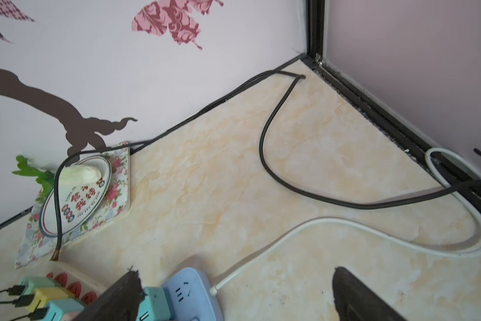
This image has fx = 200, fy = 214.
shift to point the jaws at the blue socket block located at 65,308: Left: 9.7 in, down: 8.1 in.
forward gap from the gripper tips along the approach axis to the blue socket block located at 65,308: 4.1 in.
